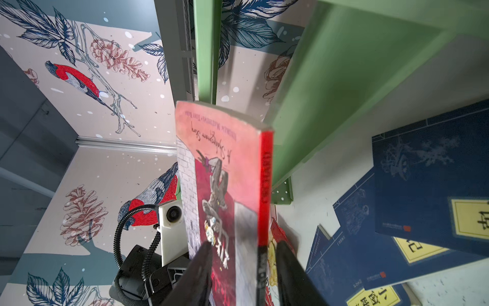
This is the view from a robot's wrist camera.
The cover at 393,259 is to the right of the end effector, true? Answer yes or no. Yes.
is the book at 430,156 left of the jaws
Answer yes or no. No.
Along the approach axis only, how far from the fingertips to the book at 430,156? Close to 0.108 m.
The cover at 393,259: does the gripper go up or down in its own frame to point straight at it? You'd move down.
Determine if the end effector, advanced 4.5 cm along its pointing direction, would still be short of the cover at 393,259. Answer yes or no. Yes.
